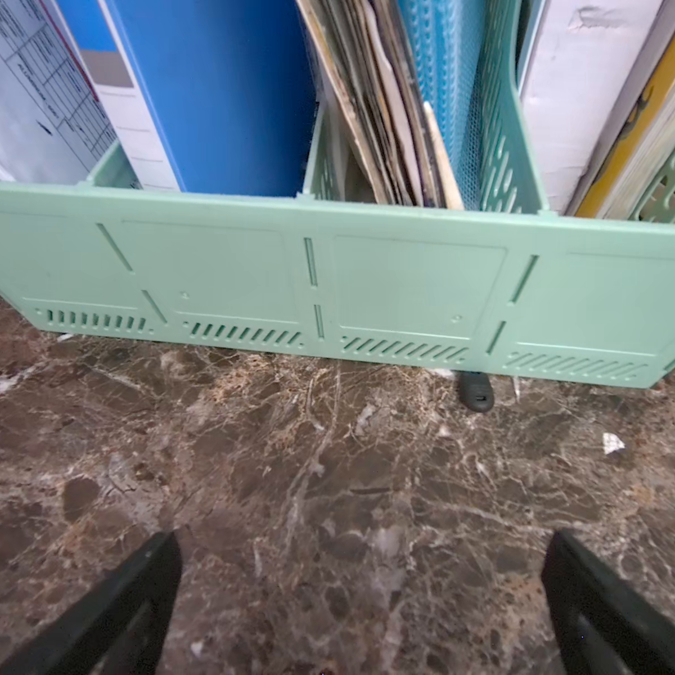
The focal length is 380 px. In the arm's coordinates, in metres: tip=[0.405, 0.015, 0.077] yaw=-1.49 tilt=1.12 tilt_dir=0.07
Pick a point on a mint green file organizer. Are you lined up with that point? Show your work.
Mint green file organizer: at (514, 289)
Where the gripper would land, going straight down: (353, 582)
Error right in the picture ~ 0.060 m
Error up in the picture ~ 0.083 m
Picture right, in the arm's axes = (cos(yaw), sin(yaw)) = (cos(-1.49), sin(-1.49)) = (0.081, -0.997)
Picture up, in the arm's axes = (-sin(yaw), cos(yaw)) = (0.997, 0.081)
Move = error right * picture right + error up * picture up = 0.060 * (0.081, -0.997) + 0.083 * (0.997, 0.081) = (0.088, -0.053) m
New position = tip + move = (0.405, 0.015) + (0.088, -0.053) = (0.493, -0.038) m
Distance to move = sqrt(0.088**2 + (-0.053)**2) = 0.103 m
Lined up (within 0.02 m)? 0.103 >= 0.02, so no
